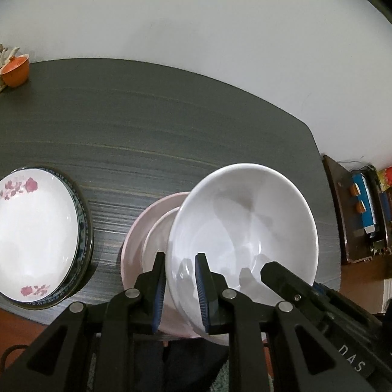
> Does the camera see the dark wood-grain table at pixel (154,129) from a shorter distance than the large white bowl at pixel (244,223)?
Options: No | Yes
No
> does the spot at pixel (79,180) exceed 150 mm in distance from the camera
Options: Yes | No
Yes
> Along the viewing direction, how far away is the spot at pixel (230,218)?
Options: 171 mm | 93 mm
171 mm
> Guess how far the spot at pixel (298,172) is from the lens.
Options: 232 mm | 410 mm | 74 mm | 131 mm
410 mm
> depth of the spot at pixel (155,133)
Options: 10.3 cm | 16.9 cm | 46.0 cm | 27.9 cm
27.9 cm
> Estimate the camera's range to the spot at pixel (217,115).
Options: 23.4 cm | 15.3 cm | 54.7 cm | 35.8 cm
35.8 cm
